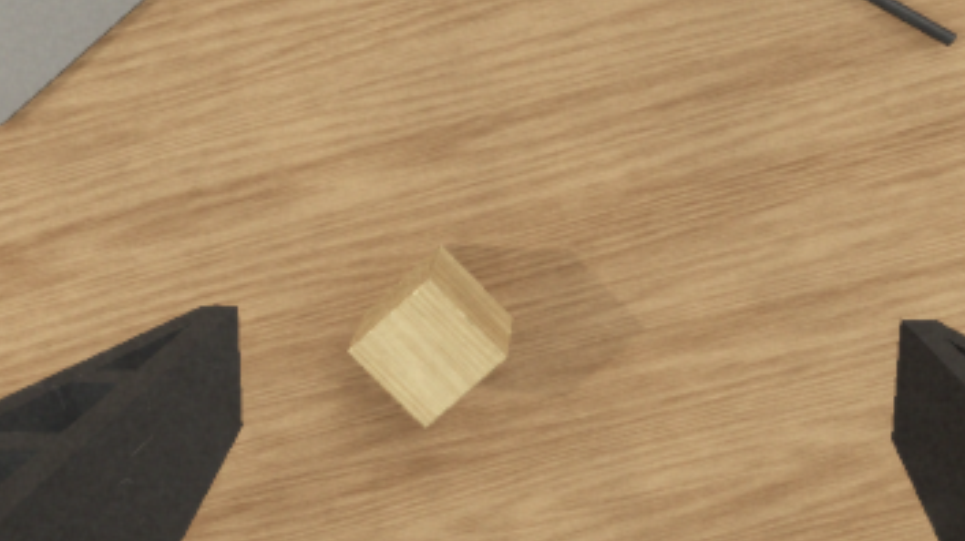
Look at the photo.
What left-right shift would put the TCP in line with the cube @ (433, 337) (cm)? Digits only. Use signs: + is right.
-4.5

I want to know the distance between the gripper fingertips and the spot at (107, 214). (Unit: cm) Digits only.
28.5

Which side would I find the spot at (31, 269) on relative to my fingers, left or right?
left

